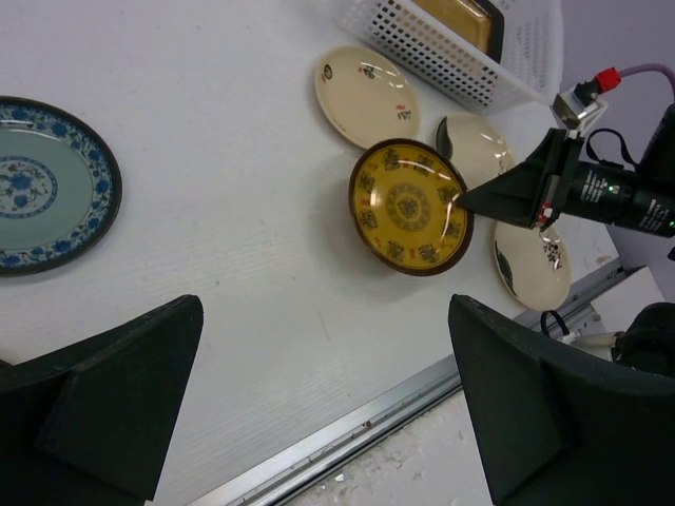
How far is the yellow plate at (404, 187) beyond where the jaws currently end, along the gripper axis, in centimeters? Roughly 26.6 cm.
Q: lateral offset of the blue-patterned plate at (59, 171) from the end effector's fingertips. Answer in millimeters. 228 mm to the left.
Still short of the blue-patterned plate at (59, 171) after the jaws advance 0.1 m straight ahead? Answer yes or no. Yes.
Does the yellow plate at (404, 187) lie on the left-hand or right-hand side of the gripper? Right.
